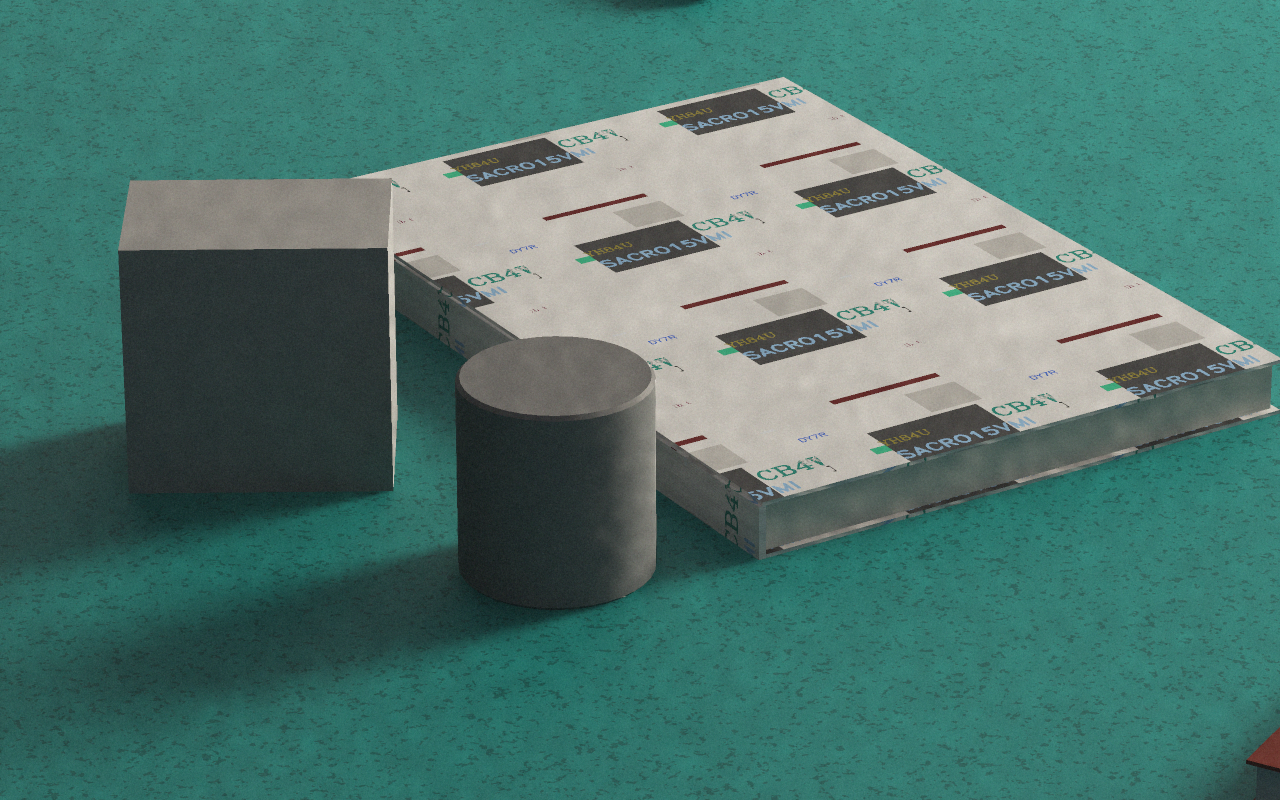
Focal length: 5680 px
The real-world width of the cylinder is close to five centimetres.
Width-wise, the block comes in at seven centimetres.
In real life, the cylinder is about seven centimetres long.
